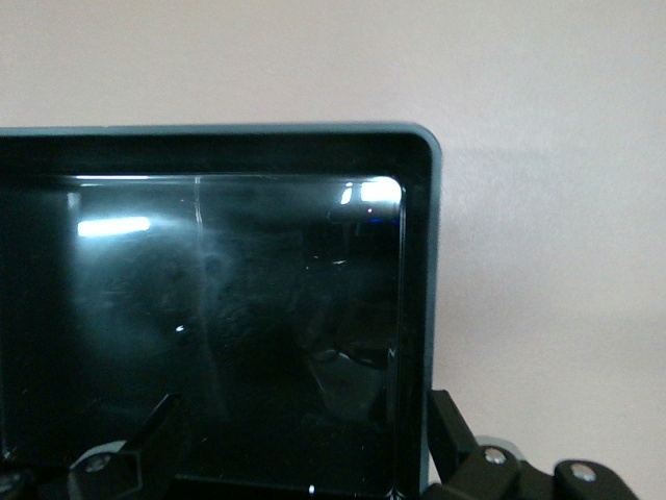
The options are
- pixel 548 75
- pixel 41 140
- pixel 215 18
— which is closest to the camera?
pixel 41 140

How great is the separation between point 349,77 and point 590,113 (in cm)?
14.6

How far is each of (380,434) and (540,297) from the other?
138 millimetres

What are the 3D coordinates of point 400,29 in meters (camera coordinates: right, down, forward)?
(0.040, -0.136, 0.246)

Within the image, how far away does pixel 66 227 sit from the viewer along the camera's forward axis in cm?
28.7

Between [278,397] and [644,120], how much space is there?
287 millimetres

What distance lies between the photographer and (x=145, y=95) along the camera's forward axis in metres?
0.27

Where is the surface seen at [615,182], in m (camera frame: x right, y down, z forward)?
(0.167, -0.041, 0.238)

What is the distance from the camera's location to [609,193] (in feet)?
0.79

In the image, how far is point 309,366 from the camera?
0.27 metres

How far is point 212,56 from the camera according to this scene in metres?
0.26

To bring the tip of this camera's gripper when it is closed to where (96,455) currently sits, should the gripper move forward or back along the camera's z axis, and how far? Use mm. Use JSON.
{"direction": "back", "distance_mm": 58}

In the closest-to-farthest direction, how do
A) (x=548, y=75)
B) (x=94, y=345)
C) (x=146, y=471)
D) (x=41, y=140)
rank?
(x=146, y=471) < (x=41, y=140) < (x=548, y=75) < (x=94, y=345)

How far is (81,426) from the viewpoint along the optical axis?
30.1cm

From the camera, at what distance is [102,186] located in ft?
0.92

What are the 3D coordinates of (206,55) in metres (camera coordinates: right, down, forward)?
(-0.085, -0.128, 0.262)

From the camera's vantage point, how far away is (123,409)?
296 mm

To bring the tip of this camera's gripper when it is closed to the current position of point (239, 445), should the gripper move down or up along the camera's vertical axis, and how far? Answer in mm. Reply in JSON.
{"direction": "down", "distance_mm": 78}

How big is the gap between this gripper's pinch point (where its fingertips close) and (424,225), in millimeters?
85

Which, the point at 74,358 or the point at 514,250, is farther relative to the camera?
the point at 74,358

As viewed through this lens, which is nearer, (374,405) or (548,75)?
(548,75)

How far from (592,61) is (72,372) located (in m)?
0.41

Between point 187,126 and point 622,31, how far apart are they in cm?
24.7

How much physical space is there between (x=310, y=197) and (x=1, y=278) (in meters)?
0.23

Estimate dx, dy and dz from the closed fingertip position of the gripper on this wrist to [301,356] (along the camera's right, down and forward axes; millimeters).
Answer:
(-13, 12, 109)

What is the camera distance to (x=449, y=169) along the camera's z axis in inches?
9.88

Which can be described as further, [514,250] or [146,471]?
[514,250]
